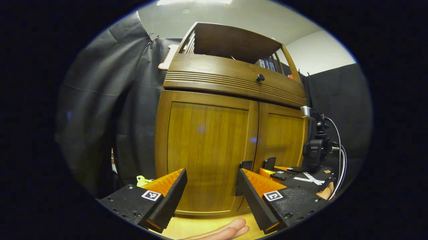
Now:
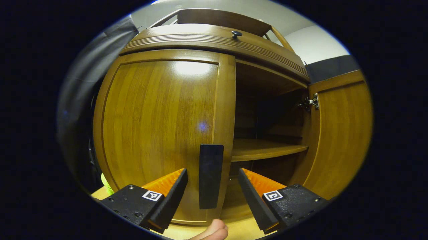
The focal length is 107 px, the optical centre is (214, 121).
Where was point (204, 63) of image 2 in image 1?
[239, 110]
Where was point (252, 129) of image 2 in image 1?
hidden
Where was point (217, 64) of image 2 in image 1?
[248, 110]
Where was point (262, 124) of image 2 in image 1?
hidden
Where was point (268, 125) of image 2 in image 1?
hidden
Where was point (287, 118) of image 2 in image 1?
hidden
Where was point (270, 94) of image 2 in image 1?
hidden
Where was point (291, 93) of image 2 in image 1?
hidden
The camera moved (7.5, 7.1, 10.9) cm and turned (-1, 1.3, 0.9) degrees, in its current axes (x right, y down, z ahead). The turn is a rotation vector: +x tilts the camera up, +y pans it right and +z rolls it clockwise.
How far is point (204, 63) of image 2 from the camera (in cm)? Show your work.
In image 1: (239, 110)
Lens distortion: too large to triangulate
Depth: about 14.8 cm
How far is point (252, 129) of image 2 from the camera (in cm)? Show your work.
In image 1: hidden, so can't triangulate
Depth: about 50.7 cm
